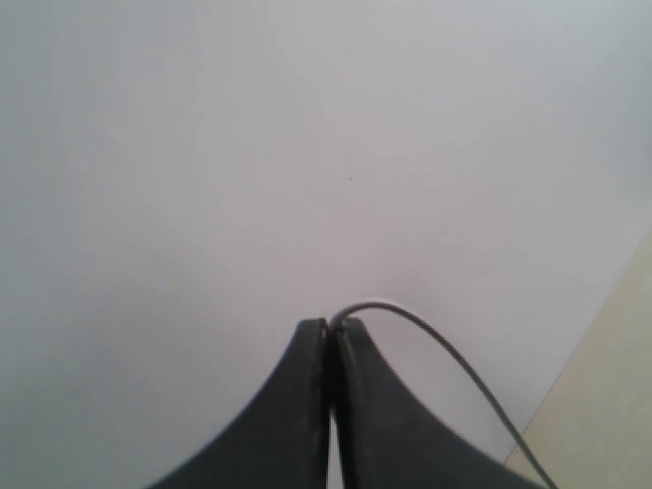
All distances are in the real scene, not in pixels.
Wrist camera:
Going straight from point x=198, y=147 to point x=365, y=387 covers 55 centimetres.
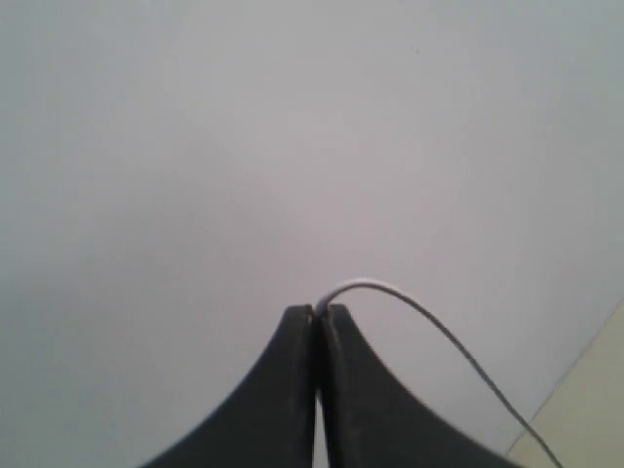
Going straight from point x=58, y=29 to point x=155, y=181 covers 15 centimetres.
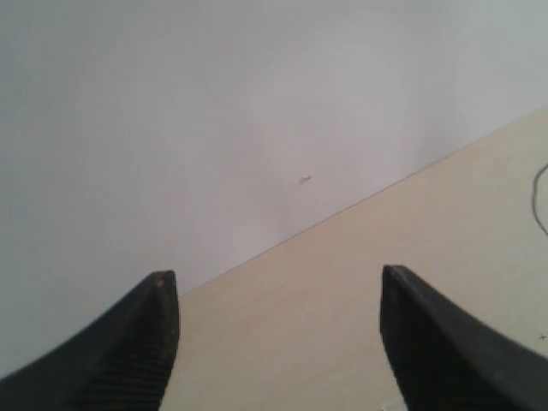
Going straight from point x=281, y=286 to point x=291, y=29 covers 45 centimetres.
